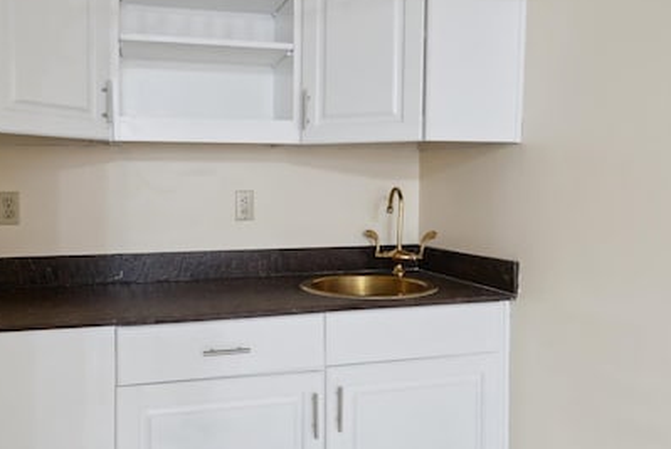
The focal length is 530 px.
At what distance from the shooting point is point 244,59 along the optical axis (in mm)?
1956

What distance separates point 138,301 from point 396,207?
3.75 ft

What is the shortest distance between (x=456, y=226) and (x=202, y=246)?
0.98 meters

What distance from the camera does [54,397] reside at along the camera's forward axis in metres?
1.35

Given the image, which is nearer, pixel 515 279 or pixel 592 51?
pixel 592 51

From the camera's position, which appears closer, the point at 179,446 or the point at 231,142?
the point at 179,446

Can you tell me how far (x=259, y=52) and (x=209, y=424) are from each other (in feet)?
4.09

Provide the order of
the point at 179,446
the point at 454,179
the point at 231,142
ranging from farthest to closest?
the point at 454,179, the point at 231,142, the point at 179,446

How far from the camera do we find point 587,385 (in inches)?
61.4

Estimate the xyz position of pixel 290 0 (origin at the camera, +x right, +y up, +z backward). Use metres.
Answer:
(-0.16, 0.78, -1.81)

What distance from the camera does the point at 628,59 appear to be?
1390 millimetres

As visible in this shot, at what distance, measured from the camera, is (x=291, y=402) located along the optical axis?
5.21ft

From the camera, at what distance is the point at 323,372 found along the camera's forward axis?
63.7 inches

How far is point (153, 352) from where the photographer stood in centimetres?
144

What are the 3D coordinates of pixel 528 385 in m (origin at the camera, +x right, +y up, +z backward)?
(0.60, -0.50, -1.77)

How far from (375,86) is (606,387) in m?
1.07

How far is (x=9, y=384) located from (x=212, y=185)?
98 cm

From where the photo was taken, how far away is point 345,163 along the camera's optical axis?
2.23 meters

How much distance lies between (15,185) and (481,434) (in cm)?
179

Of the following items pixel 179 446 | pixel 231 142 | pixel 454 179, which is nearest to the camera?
pixel 179 446

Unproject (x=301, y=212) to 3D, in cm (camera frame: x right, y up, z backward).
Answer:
(-14, 5, -217)

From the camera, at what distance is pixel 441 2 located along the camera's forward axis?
1.66 m

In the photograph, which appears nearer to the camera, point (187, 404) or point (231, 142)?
point (187, 404)
